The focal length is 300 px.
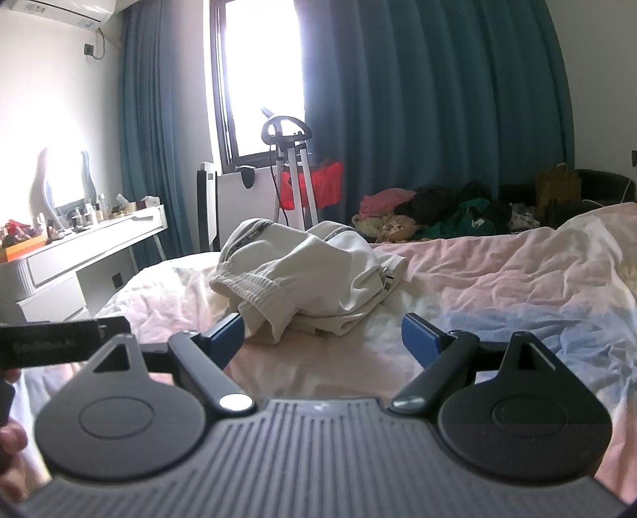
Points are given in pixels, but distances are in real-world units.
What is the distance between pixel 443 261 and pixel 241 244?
400mm

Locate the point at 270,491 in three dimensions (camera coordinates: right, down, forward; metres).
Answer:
(-0.008, 0.037, 0.034)

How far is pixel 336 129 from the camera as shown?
1.556 metres

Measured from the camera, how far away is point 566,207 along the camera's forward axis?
111.1cm

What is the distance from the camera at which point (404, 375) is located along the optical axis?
334 millimetres

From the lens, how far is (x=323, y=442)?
0.149 feet

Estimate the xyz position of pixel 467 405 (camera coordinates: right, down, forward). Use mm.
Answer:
(31, 33, 52)

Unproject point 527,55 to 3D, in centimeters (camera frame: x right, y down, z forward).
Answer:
(129.0, -124.0, 123.3)

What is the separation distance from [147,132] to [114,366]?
208.6 cm

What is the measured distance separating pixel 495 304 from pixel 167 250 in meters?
1.937

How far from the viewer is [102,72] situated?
1345 mm

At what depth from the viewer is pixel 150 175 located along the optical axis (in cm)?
172.2

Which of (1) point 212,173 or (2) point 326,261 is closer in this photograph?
(2) point 326,261

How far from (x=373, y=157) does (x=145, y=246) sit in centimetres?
161.9

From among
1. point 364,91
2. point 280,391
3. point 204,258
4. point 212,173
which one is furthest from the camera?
point 364,91

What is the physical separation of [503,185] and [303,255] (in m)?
1.621

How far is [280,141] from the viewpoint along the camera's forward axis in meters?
1.121

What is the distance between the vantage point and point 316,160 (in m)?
1.399

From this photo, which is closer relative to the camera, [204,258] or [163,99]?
[204,258]

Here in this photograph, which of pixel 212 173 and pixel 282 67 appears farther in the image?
pixel 282 67

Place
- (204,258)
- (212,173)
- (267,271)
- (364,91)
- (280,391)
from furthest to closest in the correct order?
(364,91) > (212,173) > (204,258) > (267,271) > (280,391)

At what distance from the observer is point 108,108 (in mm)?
1487

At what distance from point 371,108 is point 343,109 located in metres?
0.159
